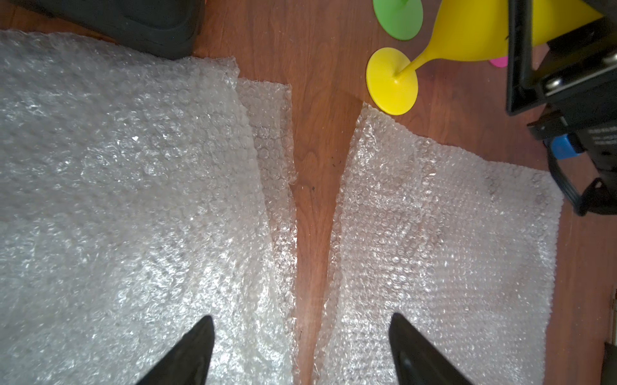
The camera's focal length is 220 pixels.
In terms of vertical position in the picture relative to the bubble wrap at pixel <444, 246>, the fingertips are further down.
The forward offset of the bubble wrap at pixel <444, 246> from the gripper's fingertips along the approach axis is 154 millimeters.
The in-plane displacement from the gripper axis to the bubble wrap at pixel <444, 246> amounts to 177 millimeters right and 87 millimeters down.
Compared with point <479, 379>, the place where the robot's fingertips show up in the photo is higher.
